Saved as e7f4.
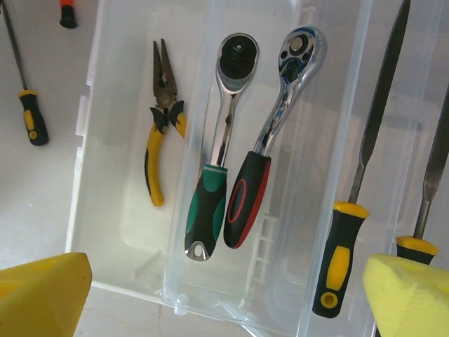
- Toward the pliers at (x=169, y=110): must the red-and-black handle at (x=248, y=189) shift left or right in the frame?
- left
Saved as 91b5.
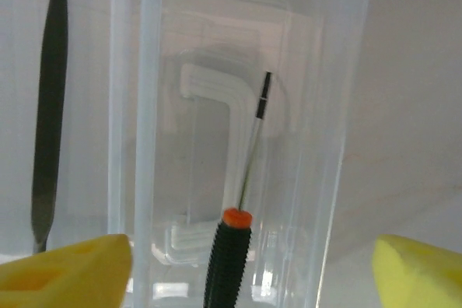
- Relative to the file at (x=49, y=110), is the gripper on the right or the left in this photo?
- right
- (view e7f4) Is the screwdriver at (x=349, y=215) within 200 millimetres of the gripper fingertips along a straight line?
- yes
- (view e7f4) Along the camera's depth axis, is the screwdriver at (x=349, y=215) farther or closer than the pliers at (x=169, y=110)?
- closer
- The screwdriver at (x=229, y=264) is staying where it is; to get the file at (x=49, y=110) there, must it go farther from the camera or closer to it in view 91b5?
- closer
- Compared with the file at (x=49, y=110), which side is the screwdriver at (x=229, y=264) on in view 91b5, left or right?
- right
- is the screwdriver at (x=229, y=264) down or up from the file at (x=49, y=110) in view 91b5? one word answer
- down
